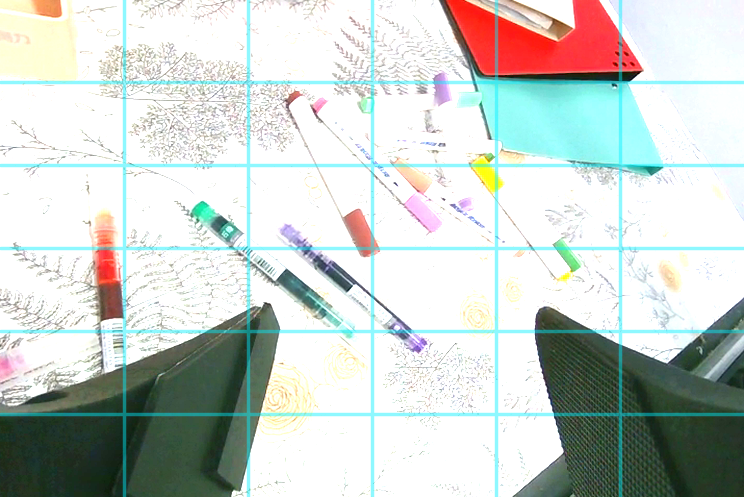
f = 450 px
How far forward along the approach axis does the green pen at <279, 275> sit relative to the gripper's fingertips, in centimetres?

7

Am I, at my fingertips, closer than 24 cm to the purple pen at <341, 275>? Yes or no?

yes

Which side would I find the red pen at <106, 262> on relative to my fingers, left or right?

left

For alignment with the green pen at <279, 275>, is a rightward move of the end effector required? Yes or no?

no

